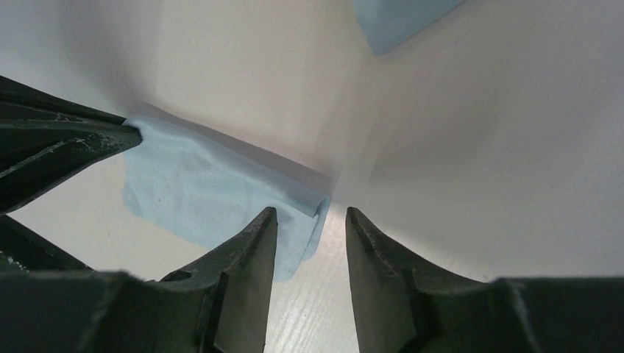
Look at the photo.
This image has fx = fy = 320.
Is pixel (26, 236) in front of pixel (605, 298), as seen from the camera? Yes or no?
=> No.
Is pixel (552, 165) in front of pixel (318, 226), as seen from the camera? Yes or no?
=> Yes.
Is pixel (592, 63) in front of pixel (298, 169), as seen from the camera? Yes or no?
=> Yes.
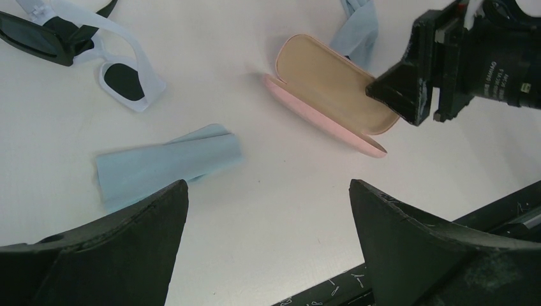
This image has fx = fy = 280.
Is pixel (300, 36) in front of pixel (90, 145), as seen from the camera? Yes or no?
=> No.
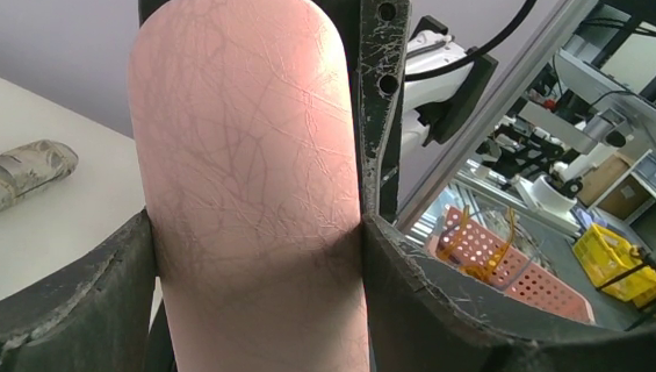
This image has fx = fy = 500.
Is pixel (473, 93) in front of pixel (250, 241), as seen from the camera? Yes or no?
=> No.
